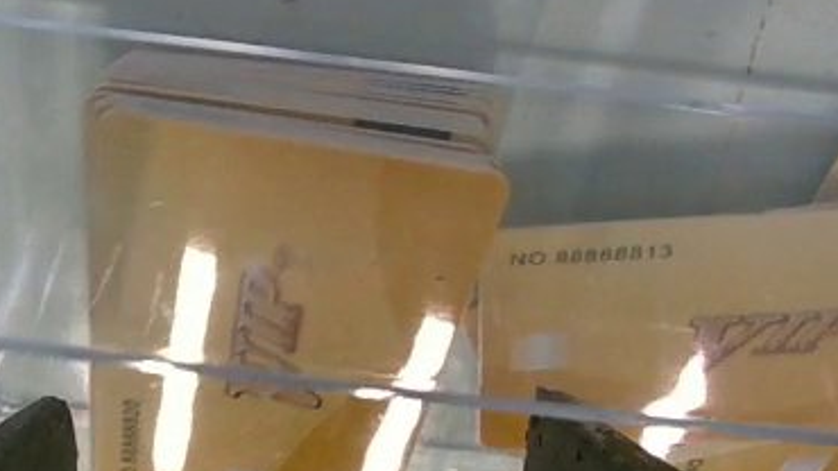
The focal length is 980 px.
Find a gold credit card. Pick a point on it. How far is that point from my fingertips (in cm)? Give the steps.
Where the fingertips would meet: pixel (299, 418), depth ≈ 14.9 cm
Gold credit card: pixel (291, 234), depth ≈ 13.9 cm
Forward = object depth - fingertip depth = 13.9 - 14.9 = -1.0 cm
Right of the fingertips ≈ -0.1 cm
Down from the fingertips ≈ -2.7 cm
Total distance = √(forward² + right² + down²) = √((-1.0)² + (-0.1)² + (-2.7)²) = 2.9 cm
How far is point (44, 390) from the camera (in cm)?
19.5
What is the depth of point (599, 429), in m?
0.127
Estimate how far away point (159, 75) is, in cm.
13.6
